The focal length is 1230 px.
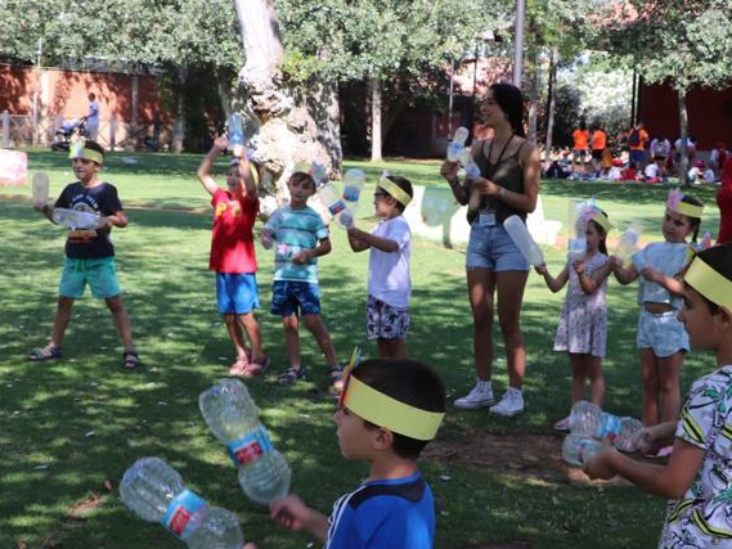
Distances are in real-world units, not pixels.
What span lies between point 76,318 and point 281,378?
2.99 m

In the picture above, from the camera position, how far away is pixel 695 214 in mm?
6542

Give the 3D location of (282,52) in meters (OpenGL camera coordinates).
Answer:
(-1.06, 2.84, -15.86)

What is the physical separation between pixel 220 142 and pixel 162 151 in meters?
36.7

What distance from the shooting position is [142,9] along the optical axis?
97.9 ft

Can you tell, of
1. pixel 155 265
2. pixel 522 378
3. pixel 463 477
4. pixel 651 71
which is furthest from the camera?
pixel 651 71

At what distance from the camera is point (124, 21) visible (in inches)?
1190

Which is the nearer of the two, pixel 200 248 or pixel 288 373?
pixel 288 373

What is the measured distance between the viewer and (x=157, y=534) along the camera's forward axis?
223 inches

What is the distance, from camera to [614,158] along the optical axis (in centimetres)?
4022

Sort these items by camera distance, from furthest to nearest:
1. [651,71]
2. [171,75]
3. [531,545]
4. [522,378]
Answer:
1. [171,75]
2. [651,71]
3. [522,378]
4. [531,545]

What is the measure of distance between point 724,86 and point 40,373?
2285cm

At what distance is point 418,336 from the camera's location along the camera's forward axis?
1048 centimetres

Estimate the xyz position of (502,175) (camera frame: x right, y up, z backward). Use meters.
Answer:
(0.84, 0.61, -7.54)

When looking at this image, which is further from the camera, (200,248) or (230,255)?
(200,248)

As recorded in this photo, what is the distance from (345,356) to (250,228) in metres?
1.39

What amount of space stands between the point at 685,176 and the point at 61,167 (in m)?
17.4

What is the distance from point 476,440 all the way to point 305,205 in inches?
86.8

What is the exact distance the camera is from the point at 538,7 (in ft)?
137

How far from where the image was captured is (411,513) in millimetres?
2926

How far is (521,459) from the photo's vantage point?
699 cm

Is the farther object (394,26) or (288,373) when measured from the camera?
(394,26)

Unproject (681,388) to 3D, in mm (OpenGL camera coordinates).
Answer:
(2300, -837, -8831)
